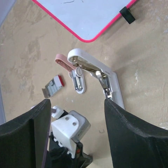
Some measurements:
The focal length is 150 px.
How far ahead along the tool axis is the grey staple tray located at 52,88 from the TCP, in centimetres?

Roughly 20.0 cm

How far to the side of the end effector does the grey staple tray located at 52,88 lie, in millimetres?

Left by 77 mm

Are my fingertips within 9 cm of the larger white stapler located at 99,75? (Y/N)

N

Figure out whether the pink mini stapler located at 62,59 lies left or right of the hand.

Left

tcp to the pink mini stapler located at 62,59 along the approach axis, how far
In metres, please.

Roughly 0.176 m

